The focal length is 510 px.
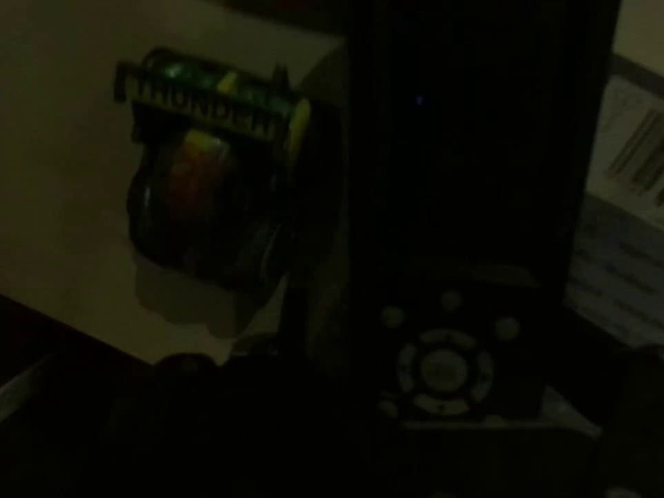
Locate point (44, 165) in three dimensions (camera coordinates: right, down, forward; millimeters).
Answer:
(-124, -36, 217)

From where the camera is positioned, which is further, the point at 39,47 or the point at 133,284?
the point at 133,284

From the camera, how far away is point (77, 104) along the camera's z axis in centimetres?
20.4

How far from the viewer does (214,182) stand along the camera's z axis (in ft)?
0.501

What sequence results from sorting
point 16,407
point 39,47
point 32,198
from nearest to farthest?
1. point 39,47
2. point 32,198
3. point 16,407

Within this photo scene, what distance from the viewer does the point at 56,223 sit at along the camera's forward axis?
226 millimetres

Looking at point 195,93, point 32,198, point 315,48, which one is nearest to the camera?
point 195,93

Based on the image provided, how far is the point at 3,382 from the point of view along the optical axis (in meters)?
0.697

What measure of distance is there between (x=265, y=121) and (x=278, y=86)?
23 mm

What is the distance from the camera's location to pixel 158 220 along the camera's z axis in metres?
0.165

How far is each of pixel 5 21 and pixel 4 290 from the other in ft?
0.405

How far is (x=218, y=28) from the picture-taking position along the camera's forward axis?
0.599ft

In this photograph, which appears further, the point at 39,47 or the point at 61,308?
the point at 61,308

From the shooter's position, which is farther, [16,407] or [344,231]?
[16,407]

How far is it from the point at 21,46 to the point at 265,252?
13.3cm

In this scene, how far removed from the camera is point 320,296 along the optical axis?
204 mm

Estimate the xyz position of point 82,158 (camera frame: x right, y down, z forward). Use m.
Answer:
(-0.105, -0.038, 0.212)

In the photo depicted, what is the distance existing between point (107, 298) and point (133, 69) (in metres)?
0.124

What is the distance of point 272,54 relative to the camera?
0.181m

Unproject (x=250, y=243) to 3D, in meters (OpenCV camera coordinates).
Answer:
(-0.027, -0.002, 0.168)

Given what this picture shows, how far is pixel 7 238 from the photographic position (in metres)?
0.233

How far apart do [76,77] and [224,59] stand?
64 millimetres

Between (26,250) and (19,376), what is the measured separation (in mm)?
591
